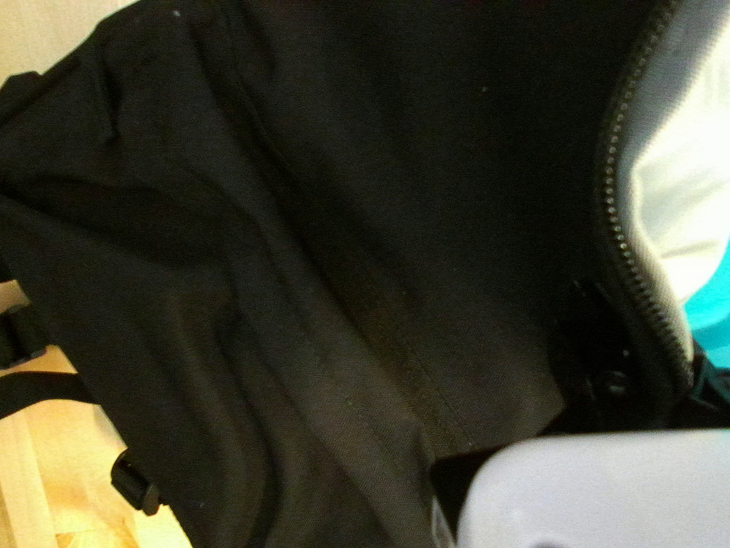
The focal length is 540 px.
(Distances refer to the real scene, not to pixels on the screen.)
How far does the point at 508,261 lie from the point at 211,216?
15.1 cm

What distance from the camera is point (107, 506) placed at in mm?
372

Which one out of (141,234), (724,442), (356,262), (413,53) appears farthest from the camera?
(141,234)

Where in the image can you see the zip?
(613, 193)

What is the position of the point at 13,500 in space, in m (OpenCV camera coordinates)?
(-0.238, 0.154, 0.375)

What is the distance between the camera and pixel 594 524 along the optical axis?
6.6 cm

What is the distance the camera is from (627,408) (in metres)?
0.104

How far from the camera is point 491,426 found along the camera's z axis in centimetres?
25.6

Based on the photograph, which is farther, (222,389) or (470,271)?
(222,389)

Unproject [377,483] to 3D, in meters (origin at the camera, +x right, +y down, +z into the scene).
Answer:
(0.007, 0.106, 0.269)

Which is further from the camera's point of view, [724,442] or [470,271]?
[470,271]

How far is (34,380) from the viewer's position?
0.361 meters

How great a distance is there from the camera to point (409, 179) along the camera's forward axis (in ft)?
0.809

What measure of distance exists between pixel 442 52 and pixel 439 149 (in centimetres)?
4.1

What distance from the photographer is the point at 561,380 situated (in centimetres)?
14.1

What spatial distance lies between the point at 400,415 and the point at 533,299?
0.287 ft

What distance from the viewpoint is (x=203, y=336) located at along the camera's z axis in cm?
29.0

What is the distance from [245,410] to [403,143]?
16.5cm
